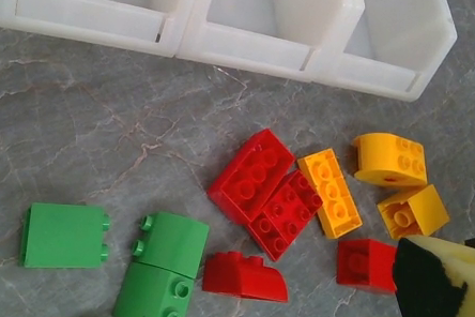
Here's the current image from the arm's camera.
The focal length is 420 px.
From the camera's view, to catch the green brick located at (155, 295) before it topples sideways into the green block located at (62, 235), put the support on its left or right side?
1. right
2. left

2

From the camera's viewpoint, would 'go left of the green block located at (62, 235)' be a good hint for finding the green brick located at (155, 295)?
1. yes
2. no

2

